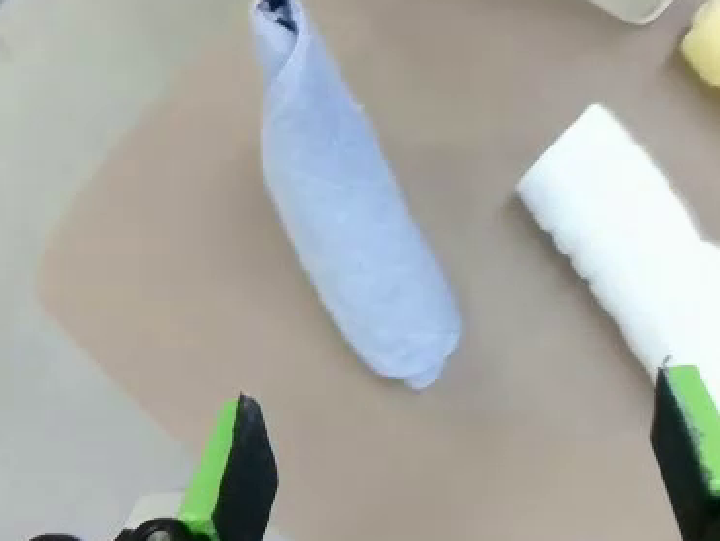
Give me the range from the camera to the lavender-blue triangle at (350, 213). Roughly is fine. 0.38 meters
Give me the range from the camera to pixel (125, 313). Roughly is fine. 0.51 meters
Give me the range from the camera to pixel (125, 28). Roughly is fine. 1.49 meters
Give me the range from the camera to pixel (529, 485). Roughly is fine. 0.47 meters
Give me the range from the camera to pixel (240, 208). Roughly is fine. 0.51 meters
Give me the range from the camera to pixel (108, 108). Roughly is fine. 1.47 meters
